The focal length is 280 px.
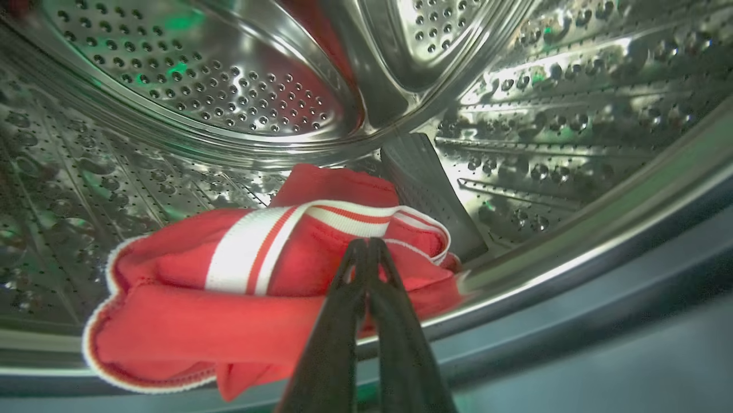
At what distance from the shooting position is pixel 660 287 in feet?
0.315

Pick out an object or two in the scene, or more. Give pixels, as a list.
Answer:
- steel drum (201,75)
- clothes (275,270)
